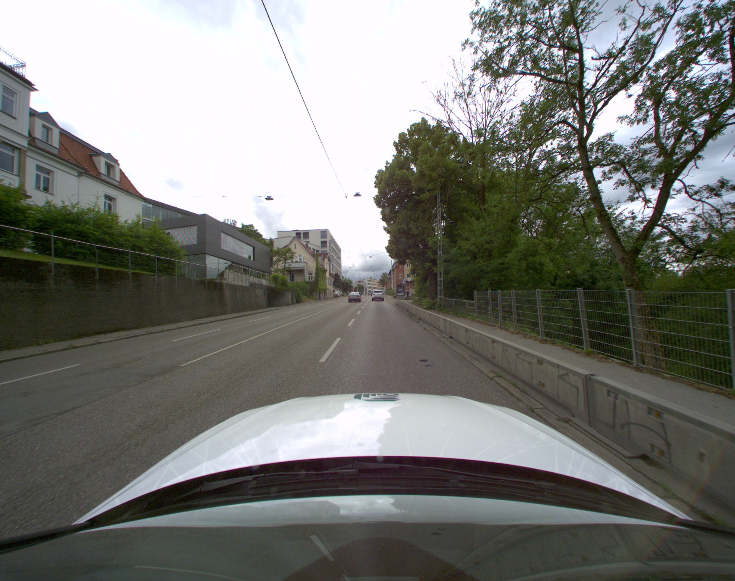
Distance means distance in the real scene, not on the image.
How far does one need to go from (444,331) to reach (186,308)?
16140mm

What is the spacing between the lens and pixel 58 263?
11870 millimetres

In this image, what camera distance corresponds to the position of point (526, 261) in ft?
62.5

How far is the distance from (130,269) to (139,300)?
14.0 feet

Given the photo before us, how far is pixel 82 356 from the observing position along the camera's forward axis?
7.69m

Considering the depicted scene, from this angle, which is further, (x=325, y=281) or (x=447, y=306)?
(x=325, y=281)

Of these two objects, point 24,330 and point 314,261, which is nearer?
point 24,330

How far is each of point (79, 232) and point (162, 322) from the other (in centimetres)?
568

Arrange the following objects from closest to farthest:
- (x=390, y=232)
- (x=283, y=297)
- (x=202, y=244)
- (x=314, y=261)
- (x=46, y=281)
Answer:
(x=46, y=281), (x=390, y=232), (x=202, y=244), (x=283, y=297), (x=314, y=261)

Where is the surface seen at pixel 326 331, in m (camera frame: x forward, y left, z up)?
(10.36, 1.72, -1.58)

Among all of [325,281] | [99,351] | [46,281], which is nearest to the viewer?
[99,351]

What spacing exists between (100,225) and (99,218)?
1.32 ft

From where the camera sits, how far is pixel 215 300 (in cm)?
2052

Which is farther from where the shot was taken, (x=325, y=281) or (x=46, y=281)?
(x=325, y=281)

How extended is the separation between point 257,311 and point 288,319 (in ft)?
31.9

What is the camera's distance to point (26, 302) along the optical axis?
9394mm

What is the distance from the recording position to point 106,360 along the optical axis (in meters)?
7.06

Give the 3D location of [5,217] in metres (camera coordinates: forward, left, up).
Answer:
(10.73, 14.33, 2.75)

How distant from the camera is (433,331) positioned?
967 cm

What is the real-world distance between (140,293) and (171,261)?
22.2 feet

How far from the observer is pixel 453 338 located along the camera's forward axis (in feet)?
26.8

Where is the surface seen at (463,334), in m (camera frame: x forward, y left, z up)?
(6.95, -2.30, -1.13)

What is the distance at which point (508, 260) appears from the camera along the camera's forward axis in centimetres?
1322
